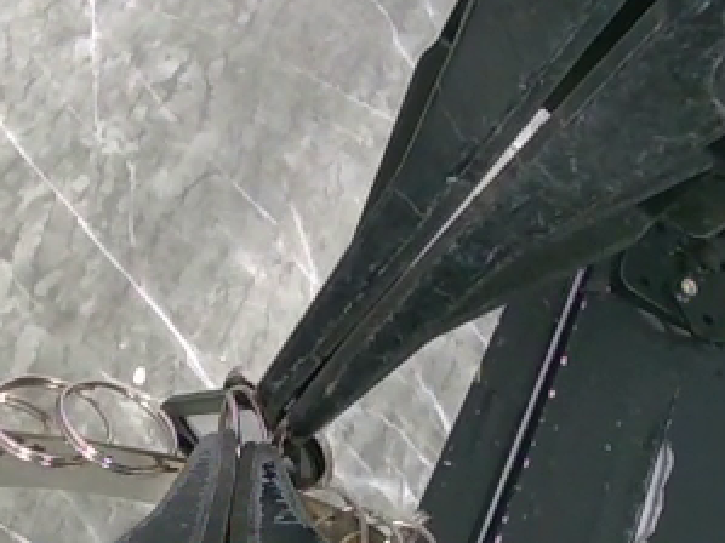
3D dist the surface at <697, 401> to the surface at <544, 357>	8.4 cm
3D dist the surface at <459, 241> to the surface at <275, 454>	4.0 cm
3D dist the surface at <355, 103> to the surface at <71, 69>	14.9 cm
